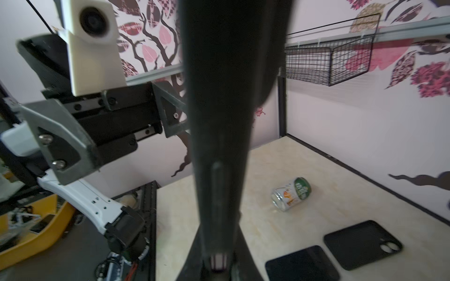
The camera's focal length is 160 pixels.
Roughly how far is the loose handset located at x=301, y=264 from the empty case located at x=363, y=243 in the actual scene?
Approximately 159 mm
what length is the can located at x=291, y=193
Approximately 128 mm
Determine whether the can located at x=291, y=193 or the loose handset located at x=301, y=264 is closer to the camera.
The loose handset
If I'm looking through this camera, how far away is the empty case located at x=363, y=243?
Approximately 379 mm
